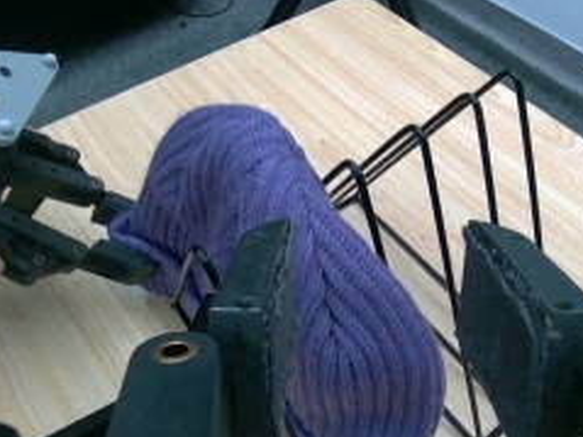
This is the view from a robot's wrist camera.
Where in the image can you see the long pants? long pants not found
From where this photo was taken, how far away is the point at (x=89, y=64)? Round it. 152 centimetres
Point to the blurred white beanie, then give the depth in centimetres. can't see any blurred white beanie
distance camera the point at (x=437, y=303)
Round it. 35 centimetres
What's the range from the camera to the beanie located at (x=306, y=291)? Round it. 18 centimetres
